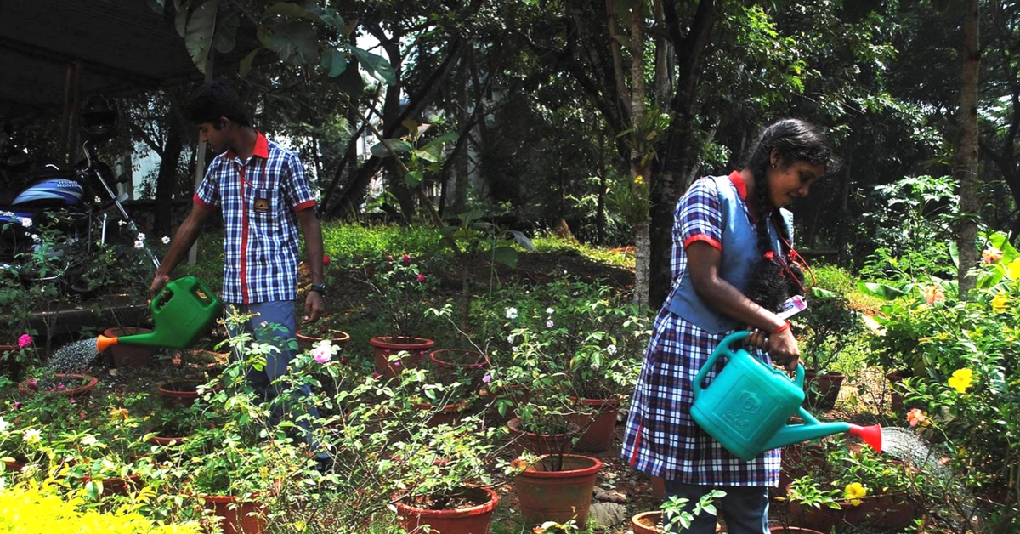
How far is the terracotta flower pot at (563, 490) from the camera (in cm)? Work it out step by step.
Edge pixels: (513, 484), (595, 484)
Actual size ~ 28.2 cm
Size in pixels = 595 - 513 = 82 px
Focal length ~ 830 px
Distance from the camera = focal length * actual size / size in pixels = 830 * 28.2 / 82 = 285.4 cm
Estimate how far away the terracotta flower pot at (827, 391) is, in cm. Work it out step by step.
Edge pixels: (805, 386), (841, 386)
Actual size ~ 18.8 cm
Size in pixels = 841 - 805 = 36 px
Distance from the camera = focal length * actual size / size in pixels = 830 * 18.8 / 36 = 433.4 cm
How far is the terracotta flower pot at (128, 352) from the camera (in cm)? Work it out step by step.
Edge pixels: (108, 349), (152, 349)
Actual size ~ 25.9 cm
Size in pixels = 152 - 108 = 44 px
Distance from the camera = focal length * actual size / size in pixels = 830 * 25.9 / 44 = 488.6 cm
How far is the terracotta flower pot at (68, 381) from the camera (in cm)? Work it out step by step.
Edge pixels: (17, 386), (96, 386)
Actual size ~ 34.2 cm
Size in pixels = 96 - 17 = 79 px
Distance from the camera = focal length * actual size / size in pixels = 830 * 34.2 / 79 = 359.3 cm
